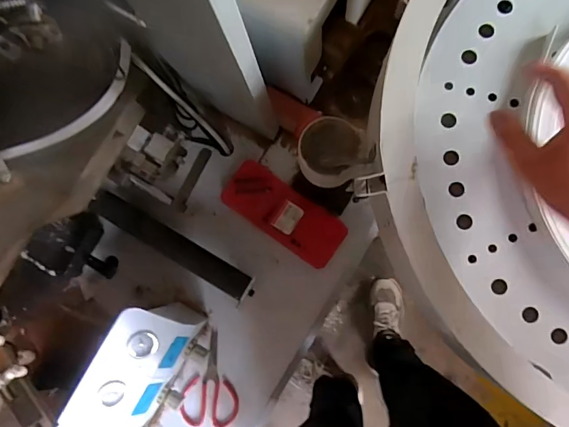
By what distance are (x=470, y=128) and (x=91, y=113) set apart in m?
0.450

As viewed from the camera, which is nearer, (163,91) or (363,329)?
(163,91)

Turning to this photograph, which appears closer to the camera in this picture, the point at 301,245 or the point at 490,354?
the point at 490,354

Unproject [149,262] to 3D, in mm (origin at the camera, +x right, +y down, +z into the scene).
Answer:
(-260, 95, 837)

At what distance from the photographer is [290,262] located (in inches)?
32.24

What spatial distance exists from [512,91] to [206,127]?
492 millimetres

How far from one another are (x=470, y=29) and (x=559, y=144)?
0.686 ft

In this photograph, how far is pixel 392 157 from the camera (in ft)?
1.454

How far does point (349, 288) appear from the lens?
4.546ft

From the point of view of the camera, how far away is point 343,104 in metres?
0.806

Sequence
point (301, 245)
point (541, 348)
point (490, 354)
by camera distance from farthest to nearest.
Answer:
point (301, 245) → point (541, 348) → point (490, 354)

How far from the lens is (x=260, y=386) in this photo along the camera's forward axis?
810 millimetres

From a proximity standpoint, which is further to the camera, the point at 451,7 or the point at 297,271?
the point at 297,271

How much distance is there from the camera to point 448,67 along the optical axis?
503 mm

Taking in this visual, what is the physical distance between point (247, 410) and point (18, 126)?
0.605m

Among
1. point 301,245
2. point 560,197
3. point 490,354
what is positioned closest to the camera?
point 560,197

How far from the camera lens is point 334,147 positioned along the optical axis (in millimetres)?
531

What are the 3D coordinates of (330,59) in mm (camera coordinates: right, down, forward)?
(77, -258, 729)

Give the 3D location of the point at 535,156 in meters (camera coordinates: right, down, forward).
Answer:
(0.218, -0.049, 0.379)

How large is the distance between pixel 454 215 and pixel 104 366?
55.3 centimetres

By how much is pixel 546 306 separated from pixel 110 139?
1.804 feet

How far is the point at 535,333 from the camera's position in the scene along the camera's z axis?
0.474 m

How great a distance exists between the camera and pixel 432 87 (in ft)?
1.649
